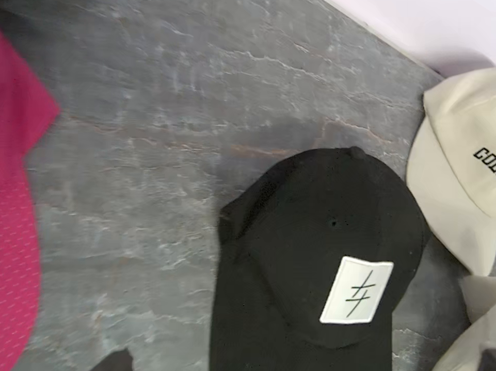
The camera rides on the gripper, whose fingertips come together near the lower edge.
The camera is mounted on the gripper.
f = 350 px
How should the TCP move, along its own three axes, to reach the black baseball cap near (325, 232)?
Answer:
It's 2.0 centimetres to the right, 5.2 centimetres down and 13.1 centimetres forward.
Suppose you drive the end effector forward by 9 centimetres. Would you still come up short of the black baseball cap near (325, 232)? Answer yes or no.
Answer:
Yes
